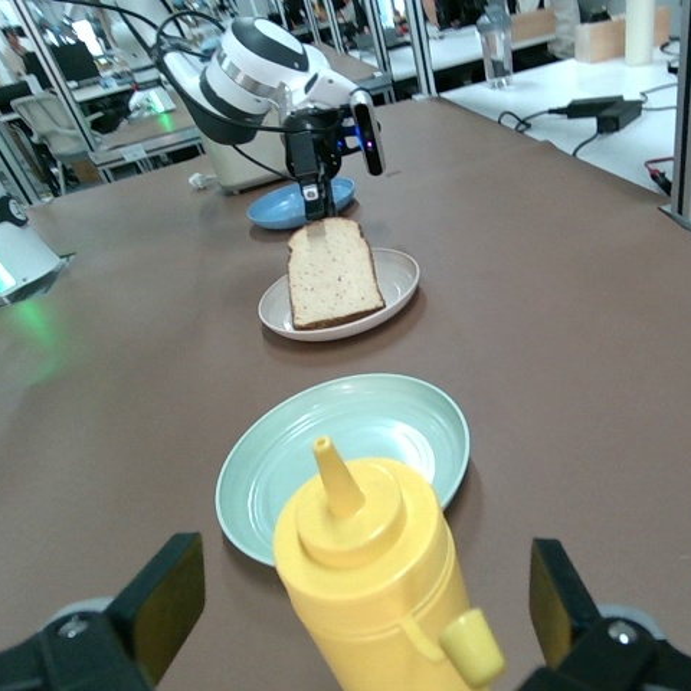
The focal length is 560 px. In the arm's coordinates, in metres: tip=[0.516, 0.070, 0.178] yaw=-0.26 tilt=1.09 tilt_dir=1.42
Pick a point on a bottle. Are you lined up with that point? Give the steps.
Bottle: pixel (366, 554)
Where the gripper would land if lowered vertically: (380, 569)
Offset right in the picture ≈ -0.004 m
Offset up in the picture ≈ 0.004 m
Picture right, in the arm's axes = (cos(yaw), sin(yaw)) = (cos(-0.26), sin(-0.26)) = (0.966, -0.257)
Picture up, in the arm's axes = (-sin(yaw), cos(yaw)) = (0.257, 0.966)
Move = offset right * picture right + offset up * picture up = -0.004 * (0.966, -0.257) + 0.004 * (0.257, 0.966) = (-0.003, 0.005) m
Goal = tip + move = (0.516, 0.070) + (-0.003, 0.005) = (0.513, 0.075) m
Distance to move = sqrt((-0.003)^2 + 0.005^2) = 0.006 m
Lined up (within 0.02 m)? 0.006 < 0.02, so yes
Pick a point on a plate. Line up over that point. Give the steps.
Plate: pixel (387, 416)
Where the gripper would land if lowered vertically: (380, 569)
Offset right in the picture ≈ -0.043 m
Offset up in the picture ≈ 0.258 m
Picture right, in the arm's axes = (cos(yaw), sin(yaw)) = (cos(-0.26), sin(-0.26)) = (0.966, -0.257)
Picture up, in the arm's axes = (-sin(yaw), cos(yaw)) = (0.257, 0.966)
Move = offset right * picture right + offset up * picture up = -0.043 * (0.966, -0.257) + 0.258 * (0.257, 0.966) = (0.025, 0.260) m
Goal = tip + move = (0.516, 0.070) + (0.025, 0.260) = (0.541, 0.330) m
Distance to move = sqrt(0.025^2 + 0.260^2) = 0.261 m
Lined up to begin with (within 0.02 m)? 0.261 >= 0.02, so no
